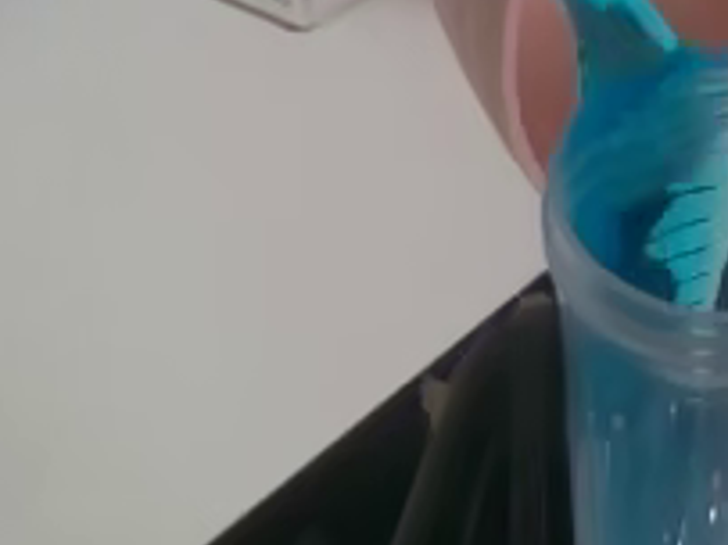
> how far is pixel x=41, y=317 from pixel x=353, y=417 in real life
13.0 cm.
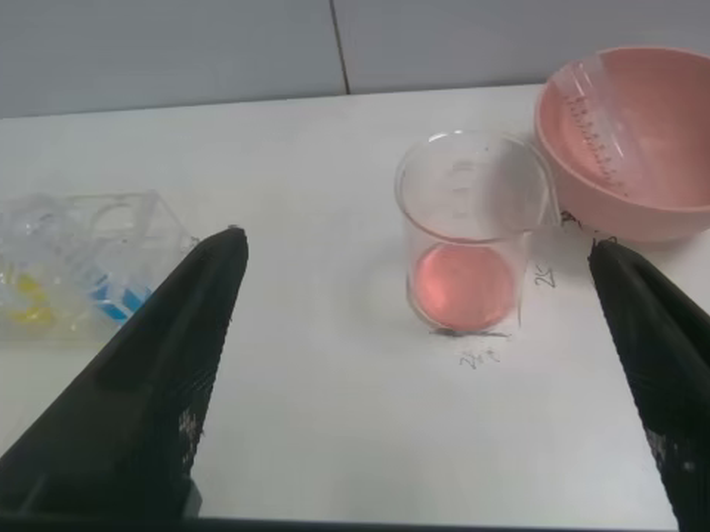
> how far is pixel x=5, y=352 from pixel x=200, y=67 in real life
28.5 cm.
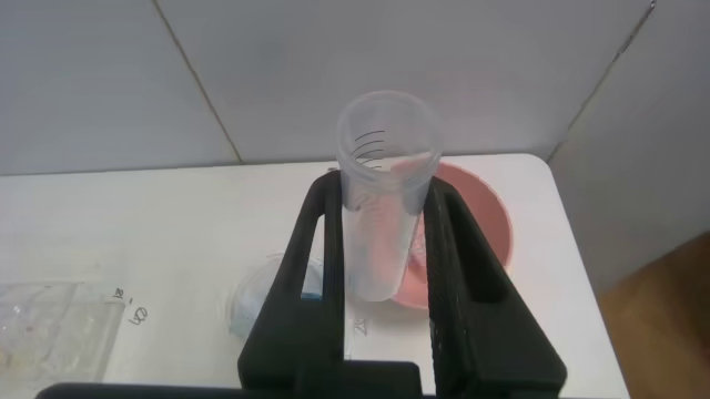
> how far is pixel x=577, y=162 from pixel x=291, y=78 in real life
37.5 cm.
